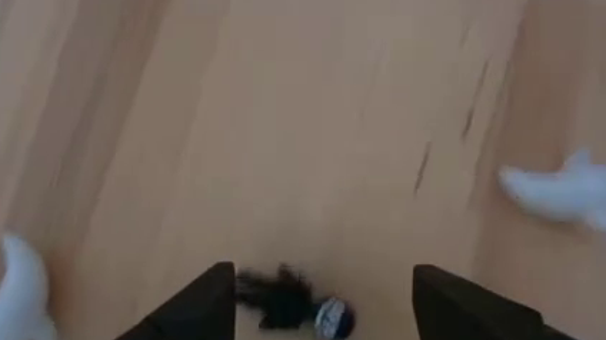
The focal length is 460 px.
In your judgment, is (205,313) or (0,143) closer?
(205,313)

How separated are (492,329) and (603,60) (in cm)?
11.2

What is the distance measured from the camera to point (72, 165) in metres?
0.142

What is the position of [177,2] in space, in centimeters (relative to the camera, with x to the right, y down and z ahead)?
(-4.0, -5.3, 15.1)

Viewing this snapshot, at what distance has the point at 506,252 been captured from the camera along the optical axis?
0.443ft

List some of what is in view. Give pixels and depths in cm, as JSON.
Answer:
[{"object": "black trinket", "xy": [299, 310], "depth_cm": 12.5}]

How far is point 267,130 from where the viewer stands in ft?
0.469

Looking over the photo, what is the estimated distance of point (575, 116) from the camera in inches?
5.61

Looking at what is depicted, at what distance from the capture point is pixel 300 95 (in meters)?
0.145

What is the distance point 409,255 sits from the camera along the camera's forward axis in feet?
0.444

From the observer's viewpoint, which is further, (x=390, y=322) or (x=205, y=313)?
(x=390, y=322)

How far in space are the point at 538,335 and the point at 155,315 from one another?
62 mm

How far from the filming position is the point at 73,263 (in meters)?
0.136

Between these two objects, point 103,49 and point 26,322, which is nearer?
point 26,322

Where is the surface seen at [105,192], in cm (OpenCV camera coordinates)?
(-6.0, 0.7, 14.0)

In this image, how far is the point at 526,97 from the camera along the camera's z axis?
144 millimetres

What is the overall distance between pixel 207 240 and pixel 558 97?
115 mm

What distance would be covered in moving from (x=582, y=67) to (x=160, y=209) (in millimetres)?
137
